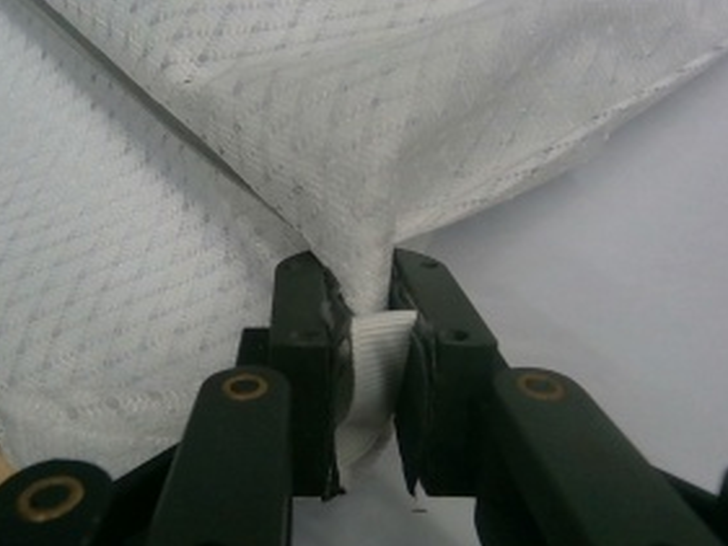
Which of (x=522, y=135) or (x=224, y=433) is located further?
(x=522, y=135)

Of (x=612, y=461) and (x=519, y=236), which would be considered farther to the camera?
(x=519, y=236)

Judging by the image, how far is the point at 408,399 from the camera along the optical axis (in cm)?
8.4

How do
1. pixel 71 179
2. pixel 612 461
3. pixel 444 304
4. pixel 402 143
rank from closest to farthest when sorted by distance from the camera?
pixel 612 461 < pixel 444 304 < pixel 402 143 < pixel 71 179

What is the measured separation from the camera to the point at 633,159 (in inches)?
5.96

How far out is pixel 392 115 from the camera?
116mm

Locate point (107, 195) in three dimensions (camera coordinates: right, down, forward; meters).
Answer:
(-0.068, -0.021, 0.144)

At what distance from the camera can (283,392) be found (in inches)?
2.67

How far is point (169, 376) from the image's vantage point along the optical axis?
11.7 centimetres

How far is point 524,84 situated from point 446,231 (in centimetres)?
4.2

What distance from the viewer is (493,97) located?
0.134 m

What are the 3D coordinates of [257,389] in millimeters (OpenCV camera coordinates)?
(-14, 15, 71)

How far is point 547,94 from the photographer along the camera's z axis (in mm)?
143

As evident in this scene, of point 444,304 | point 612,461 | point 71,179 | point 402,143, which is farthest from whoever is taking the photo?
point 71,179

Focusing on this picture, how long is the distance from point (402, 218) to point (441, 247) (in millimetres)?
17

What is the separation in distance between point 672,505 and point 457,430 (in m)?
0.028

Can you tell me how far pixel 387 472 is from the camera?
0.127 m

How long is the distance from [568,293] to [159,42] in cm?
12.3

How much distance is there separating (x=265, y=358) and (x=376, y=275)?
0.025 meters

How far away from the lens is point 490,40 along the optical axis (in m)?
0.132

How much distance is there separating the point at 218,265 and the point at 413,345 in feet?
0.207

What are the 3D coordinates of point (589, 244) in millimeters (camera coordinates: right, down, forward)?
(55, -7, 145)

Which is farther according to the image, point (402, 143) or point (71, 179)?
point (71, 179)
